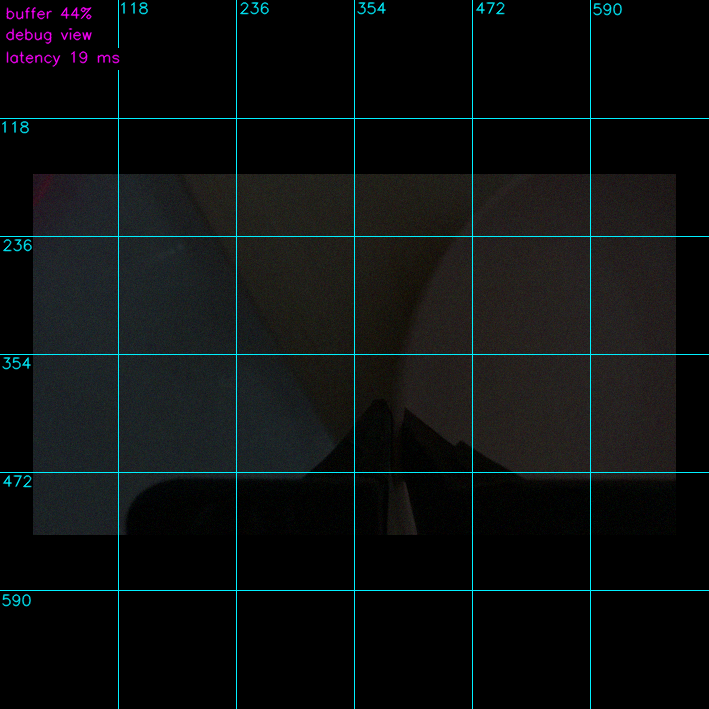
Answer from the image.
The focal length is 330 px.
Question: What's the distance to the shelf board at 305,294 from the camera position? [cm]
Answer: 10.9 cm.

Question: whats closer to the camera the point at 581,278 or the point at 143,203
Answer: The point at 581,278.

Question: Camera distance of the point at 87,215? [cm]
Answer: 19.5 cm.

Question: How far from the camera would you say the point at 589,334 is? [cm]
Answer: 13.8 cm.

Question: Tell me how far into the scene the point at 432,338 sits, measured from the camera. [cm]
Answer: 11.5 cm.

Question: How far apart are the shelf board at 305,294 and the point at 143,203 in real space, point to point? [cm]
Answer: 17.2 cm.

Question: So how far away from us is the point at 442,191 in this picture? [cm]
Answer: 12.7 cm.

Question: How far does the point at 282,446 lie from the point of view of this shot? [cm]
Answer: 26.2 cm.

